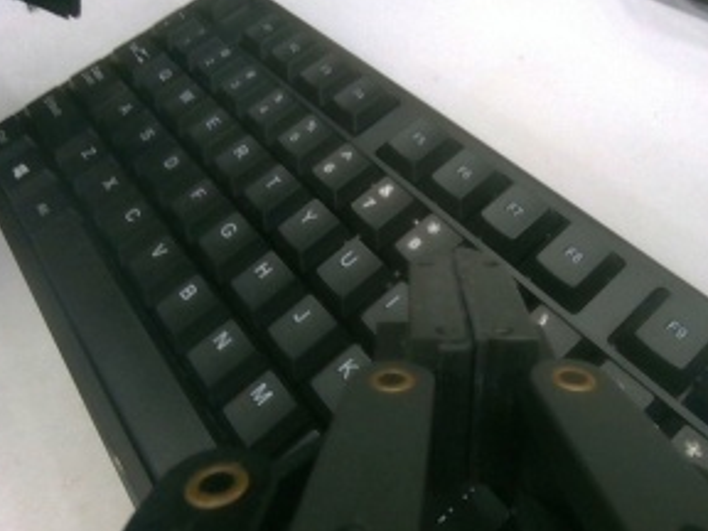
Give the pixel coordinates of a keyboard.
=> (205, 207)
Of the spot at (106, 30) and the spot at (352, 515), which lies nearer to the camera?
=> spot at (352, 515)
